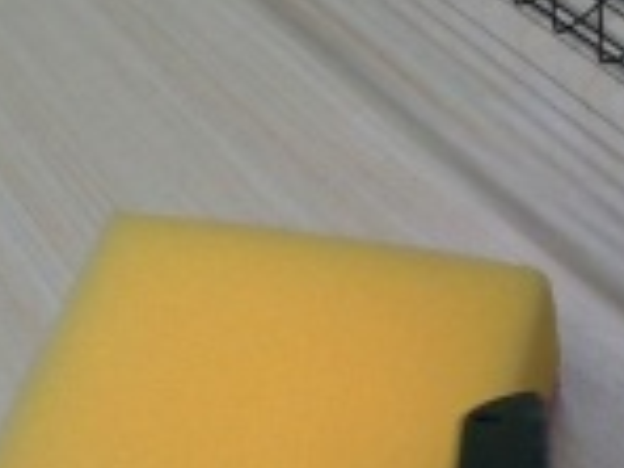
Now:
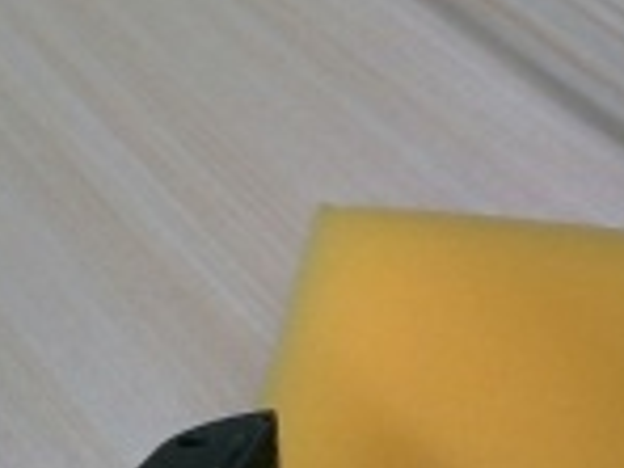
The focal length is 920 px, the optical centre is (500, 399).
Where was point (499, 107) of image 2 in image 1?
[353, 139]
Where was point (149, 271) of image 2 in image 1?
out of view
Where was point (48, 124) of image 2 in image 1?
out of view
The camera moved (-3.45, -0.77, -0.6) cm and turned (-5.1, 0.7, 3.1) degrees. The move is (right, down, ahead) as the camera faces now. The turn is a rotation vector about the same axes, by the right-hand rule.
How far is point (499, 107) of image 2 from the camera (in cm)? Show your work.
Match in image 1: (353, 139)
Lens distortion: small
Without the rotation = (353, 139) rotated by (5.1, -0.7, -3.1) degrees = (320, 56)
Disparity in x = 320 - 499 = -179 px
Pixels from centre = 320 - 500 = -180 px
Depth = (focal length · move right - pixels from centre · move ahead) / disparity = (920 · (-3.45) - (-180) · (-0.6)) / (-179) = (-3174 - 108) / (-179) = -3282 / (-179) = 18.3 cm
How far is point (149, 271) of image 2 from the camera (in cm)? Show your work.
Match in image 1: out of view, so can't triangulate
Estimated depth ≈ 18.0 cm
